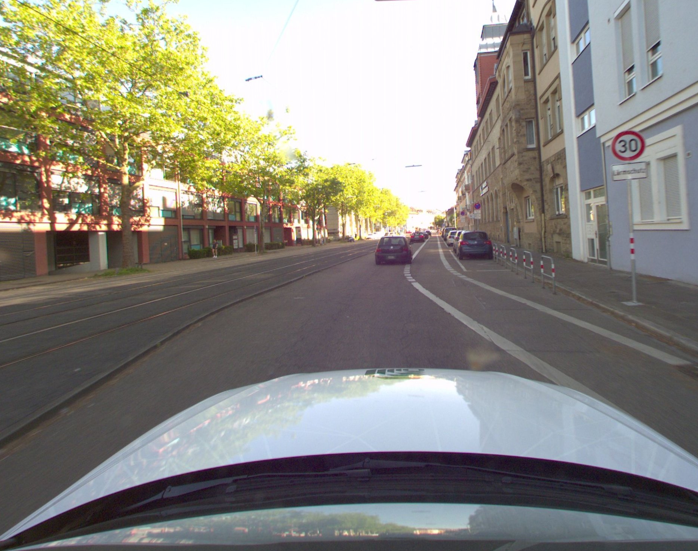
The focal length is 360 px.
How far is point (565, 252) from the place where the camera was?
14.7 m

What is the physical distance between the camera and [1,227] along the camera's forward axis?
21697 mm

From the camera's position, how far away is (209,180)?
2690 centimetres

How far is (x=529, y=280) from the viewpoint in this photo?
32.7 feet

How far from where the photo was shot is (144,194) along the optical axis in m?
30.7

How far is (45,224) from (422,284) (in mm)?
24449

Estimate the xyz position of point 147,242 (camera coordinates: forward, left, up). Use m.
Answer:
(31.18, 15.89, 2.74)

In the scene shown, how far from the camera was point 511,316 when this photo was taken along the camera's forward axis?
6.22m

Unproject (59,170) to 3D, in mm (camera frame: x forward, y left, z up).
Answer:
(24346, 17853, 6580)

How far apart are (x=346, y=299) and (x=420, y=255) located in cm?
1400

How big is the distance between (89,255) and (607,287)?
31.0 metres

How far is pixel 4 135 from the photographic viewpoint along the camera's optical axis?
74.9 feet

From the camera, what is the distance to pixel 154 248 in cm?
3203

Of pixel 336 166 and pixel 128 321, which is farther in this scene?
pixel 336 166

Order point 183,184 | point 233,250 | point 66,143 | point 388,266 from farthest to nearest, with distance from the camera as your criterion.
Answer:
point 233,250, point 183,184, point 66,143, point 388,266

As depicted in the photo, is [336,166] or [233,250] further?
[336,166]

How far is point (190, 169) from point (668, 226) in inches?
989

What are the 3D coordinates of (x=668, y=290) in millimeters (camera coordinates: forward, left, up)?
(6635, -6363, -329)

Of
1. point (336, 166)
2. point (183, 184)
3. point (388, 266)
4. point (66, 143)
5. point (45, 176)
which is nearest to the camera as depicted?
point (388, 266)

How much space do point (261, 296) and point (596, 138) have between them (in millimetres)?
11464

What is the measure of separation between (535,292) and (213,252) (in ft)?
109

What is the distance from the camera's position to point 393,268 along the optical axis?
14.9 meters

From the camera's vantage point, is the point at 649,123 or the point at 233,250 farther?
the point at 233,250
